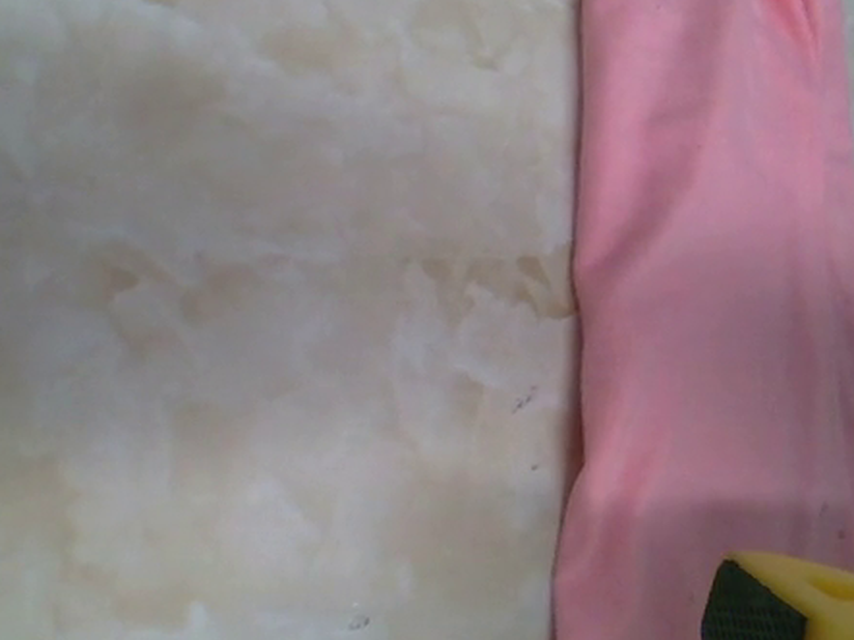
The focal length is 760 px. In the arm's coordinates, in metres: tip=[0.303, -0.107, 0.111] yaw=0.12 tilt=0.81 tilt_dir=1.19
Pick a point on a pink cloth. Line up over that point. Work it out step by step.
Pink cloth: at (735, 420)
Spot straight below the gripper: (137, 537)
Offset right in the picture ≈ 0.193 m
Offset up in the picture ≈ 0.034 m
Picture right, in the arm's axes = (cos(yaw), sin(yaw)) = (cos(0.12), sin(0.12)) = (0.993, 0.120)
Picture up, in the arm's axes = (-sin(yaw), cos(yaw)) = (-0.120, 0.993)
Move = offset right * picture right + offset up * picture up = 0.193 * (0.993, 0.120) + 0.034 * (-0.120, 0.993) = (0.188, 0.057) m
Goal = tip + move = (0.303, -0.107) + (0.188, 0.057) = (0.491, -0.050) m
Distance to move = sqrt(0.188^2 + 0.057^2) = 0.196 m
Already lined up (within 0.02 m)? 0.196 >= 0.02, so no
